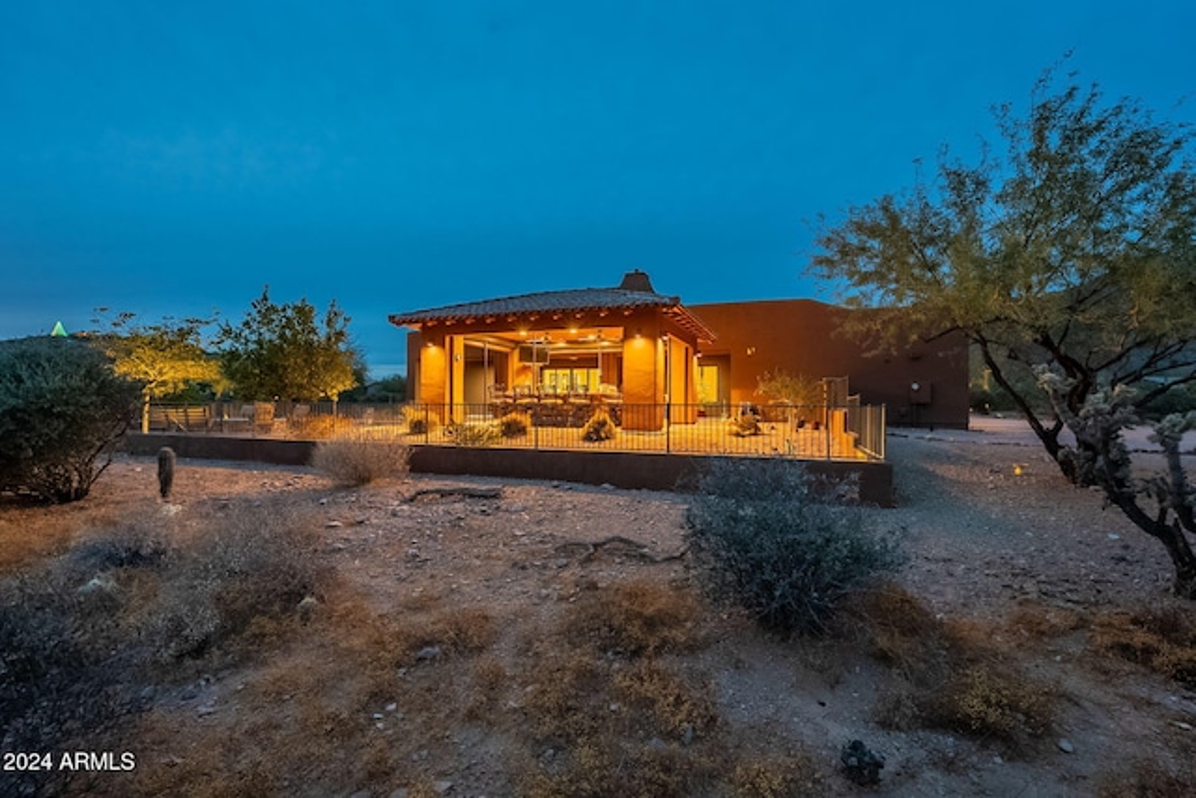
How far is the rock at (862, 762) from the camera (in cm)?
237.1
